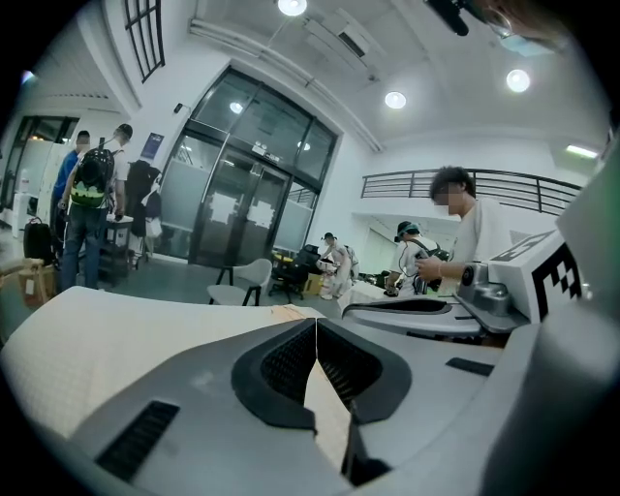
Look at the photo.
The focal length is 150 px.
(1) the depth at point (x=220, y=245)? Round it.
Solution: 2.7 metres.
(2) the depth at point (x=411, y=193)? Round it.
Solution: 3.1 metres.
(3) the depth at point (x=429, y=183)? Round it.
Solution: 2.7 metres.
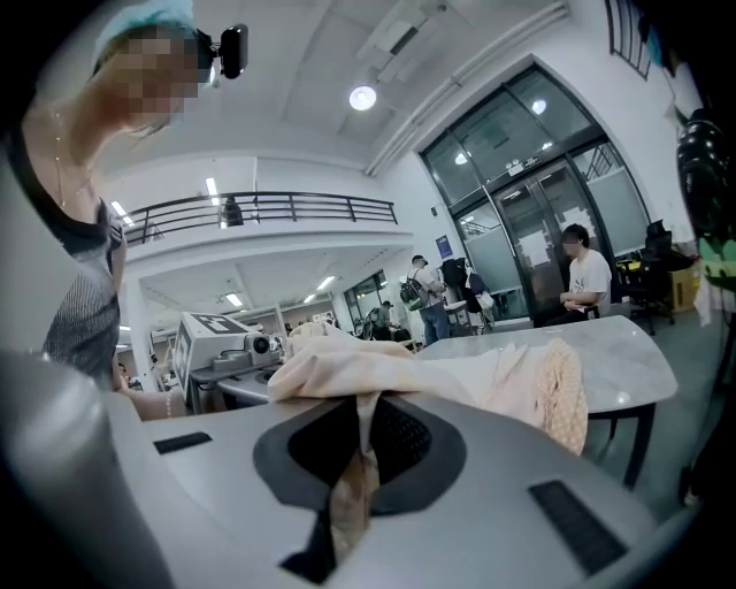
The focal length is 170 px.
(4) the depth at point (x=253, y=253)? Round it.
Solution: 2.2 metres.
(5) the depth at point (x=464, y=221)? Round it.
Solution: 3.2 metres.
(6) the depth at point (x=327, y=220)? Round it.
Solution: 3.1 metres.
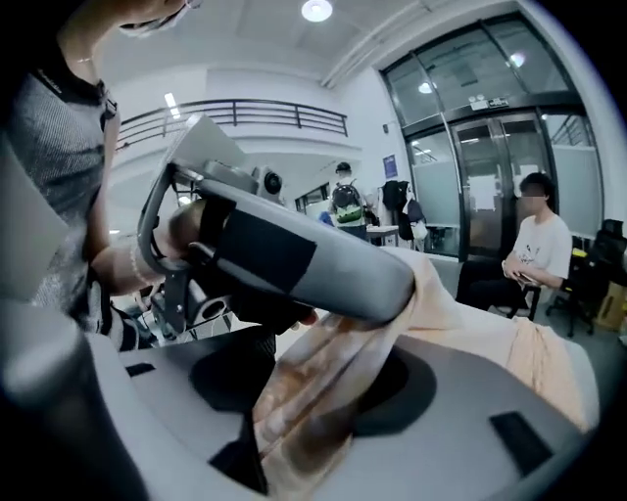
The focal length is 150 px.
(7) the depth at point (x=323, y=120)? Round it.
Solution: 2.6 metres.
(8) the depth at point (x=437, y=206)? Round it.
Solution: 2.2 metres.
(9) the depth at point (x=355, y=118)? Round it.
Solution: 2.7 metres.
